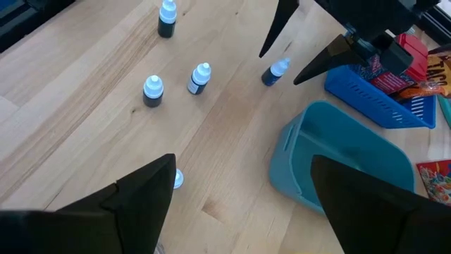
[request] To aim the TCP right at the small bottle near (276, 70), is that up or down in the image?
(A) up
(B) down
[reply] (A)
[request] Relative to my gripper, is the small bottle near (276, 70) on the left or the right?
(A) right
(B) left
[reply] (A)
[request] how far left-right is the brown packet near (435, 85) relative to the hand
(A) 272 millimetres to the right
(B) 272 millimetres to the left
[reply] (A)
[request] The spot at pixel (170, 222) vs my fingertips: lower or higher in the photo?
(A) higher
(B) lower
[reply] (B)
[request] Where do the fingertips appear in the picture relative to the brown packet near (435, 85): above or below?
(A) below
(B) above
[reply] (A)
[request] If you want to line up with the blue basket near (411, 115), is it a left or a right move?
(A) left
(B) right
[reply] (B)
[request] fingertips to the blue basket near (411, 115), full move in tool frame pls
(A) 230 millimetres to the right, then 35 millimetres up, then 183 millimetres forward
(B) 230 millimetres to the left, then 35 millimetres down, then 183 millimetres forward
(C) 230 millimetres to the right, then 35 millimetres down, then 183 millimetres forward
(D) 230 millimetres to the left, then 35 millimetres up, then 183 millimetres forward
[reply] (C)
